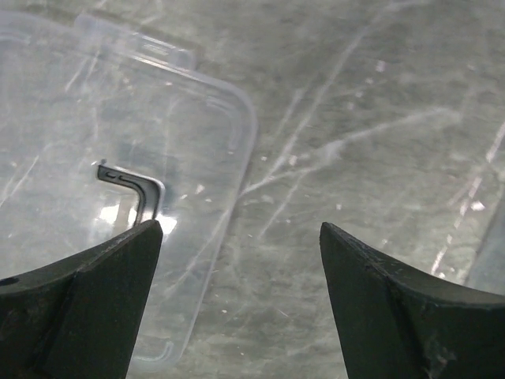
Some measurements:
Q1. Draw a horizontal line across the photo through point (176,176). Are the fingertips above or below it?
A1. below

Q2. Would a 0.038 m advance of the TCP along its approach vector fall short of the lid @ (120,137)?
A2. yep

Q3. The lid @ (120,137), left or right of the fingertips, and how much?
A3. 90 mm to the left

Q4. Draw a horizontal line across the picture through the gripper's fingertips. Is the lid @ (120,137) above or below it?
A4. above

